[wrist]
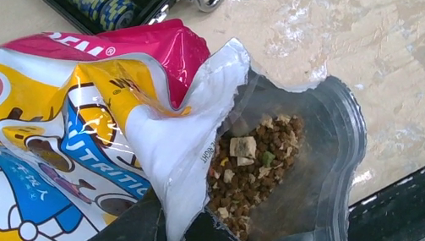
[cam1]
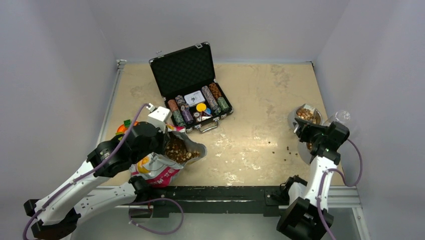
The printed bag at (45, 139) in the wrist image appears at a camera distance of 13.8cm.
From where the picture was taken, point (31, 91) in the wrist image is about 14.7cm away.
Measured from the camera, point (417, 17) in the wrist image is 41.9cm away.
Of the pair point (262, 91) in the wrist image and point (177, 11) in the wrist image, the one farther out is point (177, 11) in the wrist image.
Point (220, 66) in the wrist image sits 15.9cm from the camera.
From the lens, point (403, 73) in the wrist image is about 41.0cm away.
